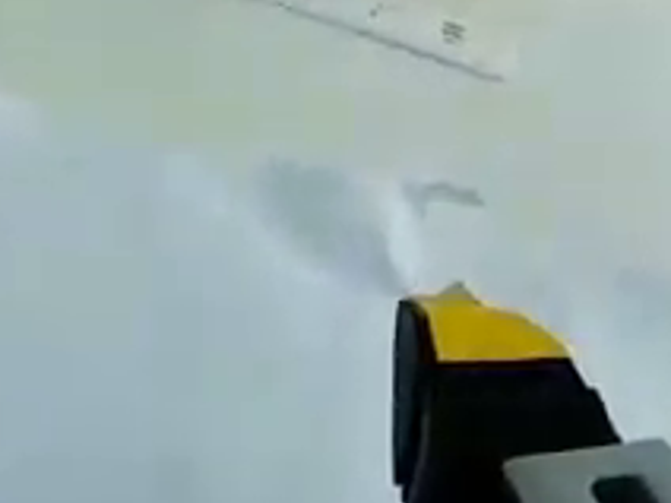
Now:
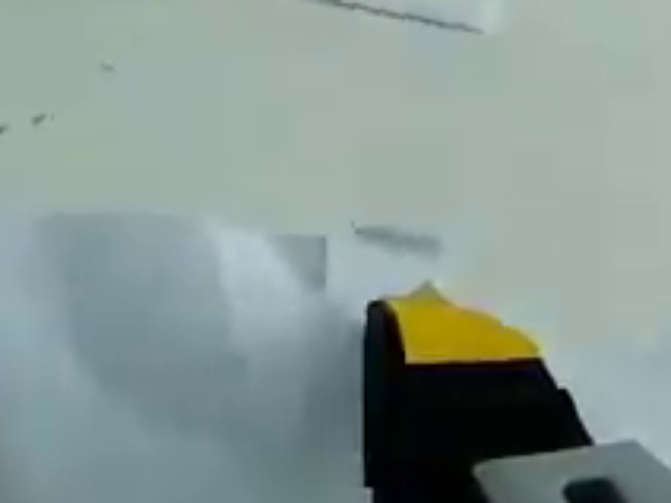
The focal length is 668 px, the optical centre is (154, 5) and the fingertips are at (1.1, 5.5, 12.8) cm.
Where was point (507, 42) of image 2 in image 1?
[521, 94]
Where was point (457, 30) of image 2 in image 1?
[482, 80]
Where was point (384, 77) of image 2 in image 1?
[432, 106]
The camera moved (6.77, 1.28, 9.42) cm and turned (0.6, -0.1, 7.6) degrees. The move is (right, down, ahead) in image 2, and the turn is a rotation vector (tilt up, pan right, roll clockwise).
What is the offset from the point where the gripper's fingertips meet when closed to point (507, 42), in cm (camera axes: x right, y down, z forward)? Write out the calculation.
Match in image 1: (521, 94)
Lens distortion: too large to triangulate
Depth ≈ 20.8 cm
Right of the camera ≈ 12.2 cm
Down from the camera ≈ 1.3 cm
Offset = (right, down, depth) - fingertips = (12.2, 1.3, 20.8) - (1.1, 5.5, 12.8) = (11.1, -4.2, 8.0) cm
Would the fingertips close on that exact spot? no
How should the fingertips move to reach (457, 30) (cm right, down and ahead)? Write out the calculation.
Match in image 1: (482, 80)
Lens distortion: too large to triangulate
Depth ≈ 21.7 cm
Right of the camera ≈ 10.6 cm
Down from the camera ≈ 0.9 cm
Offset = (right, down, depth) - fingertips = (10.6, 0.9, 21.7) - (1.1, 5.5, 12.8) = (9.5, -4.6, 8.9) cm
Would the fingertips close on that exact spot? no
